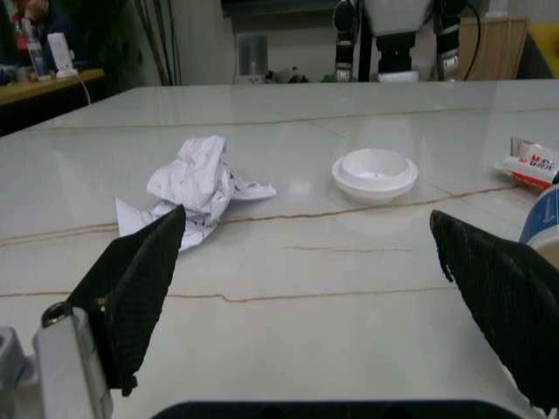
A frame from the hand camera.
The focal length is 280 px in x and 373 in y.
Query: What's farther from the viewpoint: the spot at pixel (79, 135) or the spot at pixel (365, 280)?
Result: the spot at pixel (79, 135)
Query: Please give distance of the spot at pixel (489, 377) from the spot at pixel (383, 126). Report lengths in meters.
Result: 0.375 m
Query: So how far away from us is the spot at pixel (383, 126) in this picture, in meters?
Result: 0.482 m
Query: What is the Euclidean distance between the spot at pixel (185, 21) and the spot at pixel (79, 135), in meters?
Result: 2.232 m
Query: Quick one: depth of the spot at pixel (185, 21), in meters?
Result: 2.453 m
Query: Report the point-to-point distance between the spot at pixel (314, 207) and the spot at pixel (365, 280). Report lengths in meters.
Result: 0.100 m
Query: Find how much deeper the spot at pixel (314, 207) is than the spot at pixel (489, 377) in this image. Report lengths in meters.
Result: 0.148 m
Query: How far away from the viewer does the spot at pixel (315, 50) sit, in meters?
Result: 2.238 m
